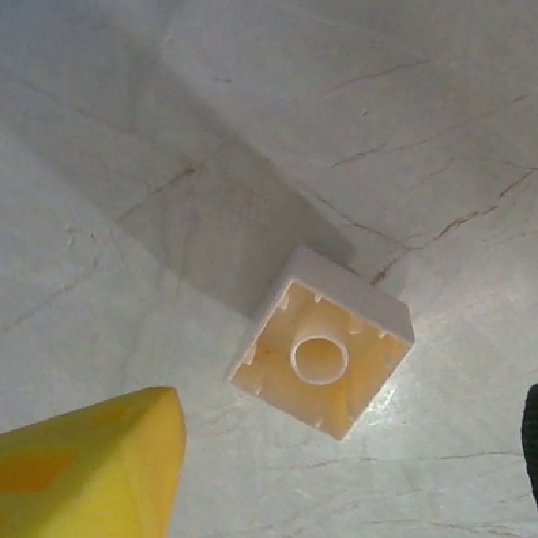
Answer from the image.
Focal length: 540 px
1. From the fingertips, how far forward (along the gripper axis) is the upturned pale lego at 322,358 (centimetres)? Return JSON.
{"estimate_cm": 2.6}
